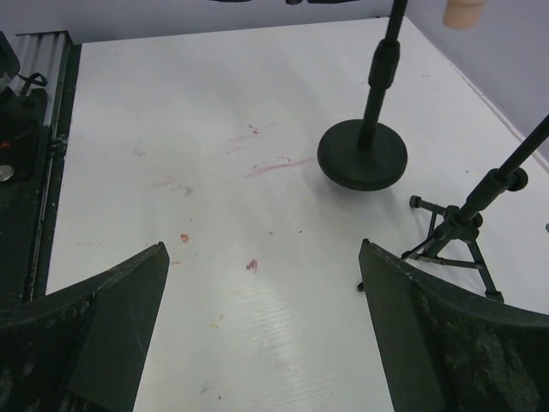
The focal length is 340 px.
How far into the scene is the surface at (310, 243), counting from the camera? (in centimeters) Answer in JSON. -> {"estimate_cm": 42.3}
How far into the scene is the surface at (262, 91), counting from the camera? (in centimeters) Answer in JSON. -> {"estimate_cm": 59.2}
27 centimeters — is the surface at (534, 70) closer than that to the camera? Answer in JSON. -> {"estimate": false}
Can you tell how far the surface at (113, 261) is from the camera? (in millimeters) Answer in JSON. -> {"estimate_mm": 399}
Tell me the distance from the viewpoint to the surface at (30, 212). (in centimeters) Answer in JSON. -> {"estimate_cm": 43.2}
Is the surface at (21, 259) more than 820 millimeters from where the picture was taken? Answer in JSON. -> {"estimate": false}
